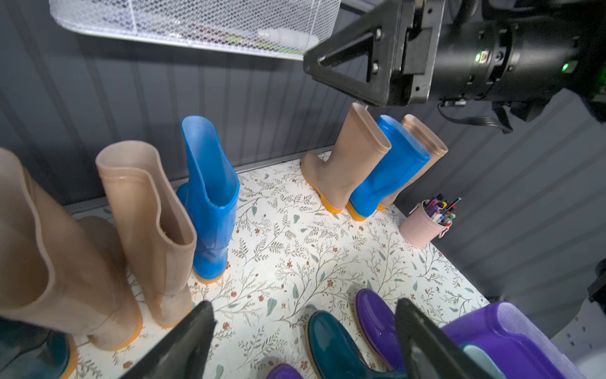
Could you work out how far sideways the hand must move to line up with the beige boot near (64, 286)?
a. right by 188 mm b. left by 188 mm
b

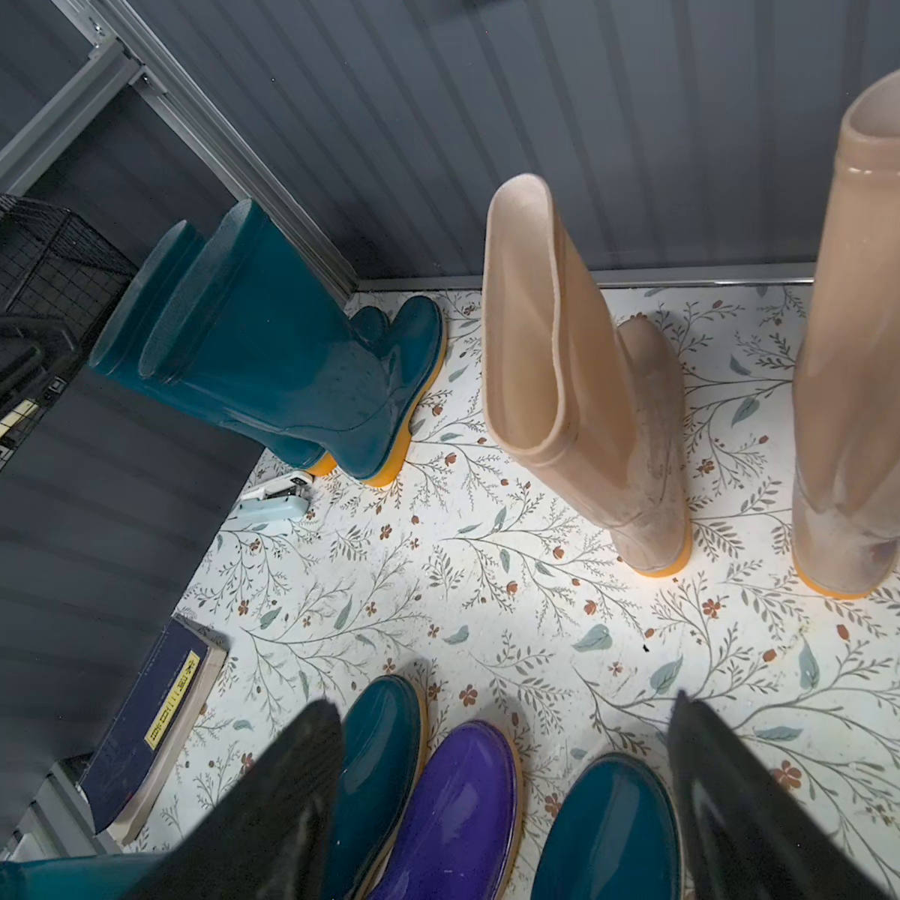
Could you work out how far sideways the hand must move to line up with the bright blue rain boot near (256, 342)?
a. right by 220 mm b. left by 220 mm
b

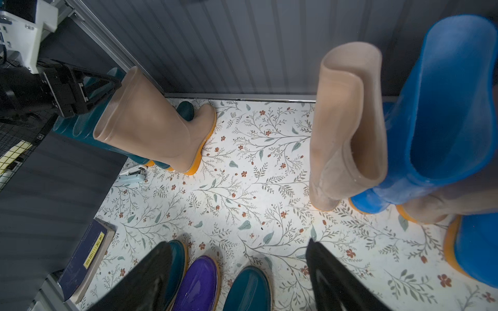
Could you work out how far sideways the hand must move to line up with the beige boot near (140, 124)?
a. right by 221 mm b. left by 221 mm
b

